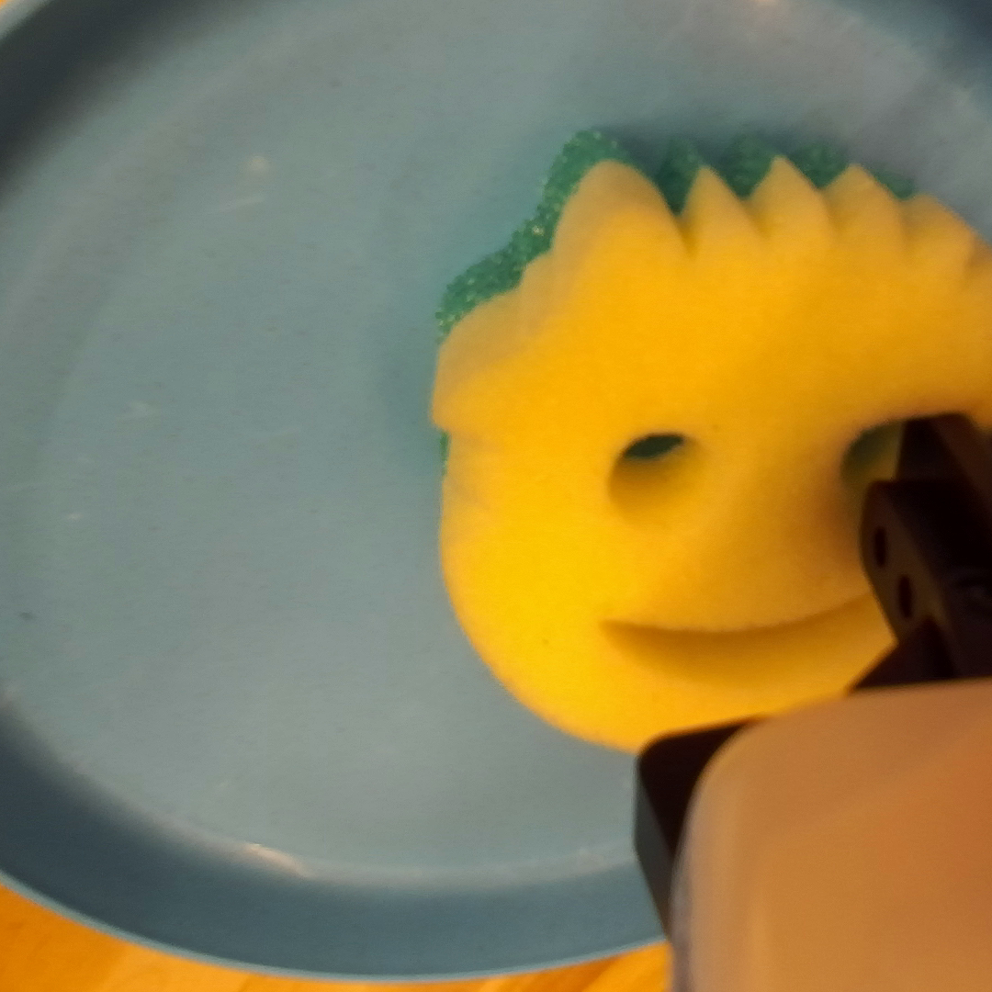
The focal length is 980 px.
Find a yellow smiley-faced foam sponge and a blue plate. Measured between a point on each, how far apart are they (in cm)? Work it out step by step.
Yellow smiley-faced foam sponge: at (701, 335), depth ≈ 13.3 cm
Blue plate: at (100, 456), depth ≈ 16.8 cm
Offset in the image plane ≈ 10.0 cm
Depth offset = 16.8 − 13.3 = 3.5 cm
Distance = √(offset in the image plane² + depth offset²) = √(10.0² + 3.5²) = 10.6 cm
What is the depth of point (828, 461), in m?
0.15
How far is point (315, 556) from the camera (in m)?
0.19
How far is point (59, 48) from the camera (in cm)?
12.1
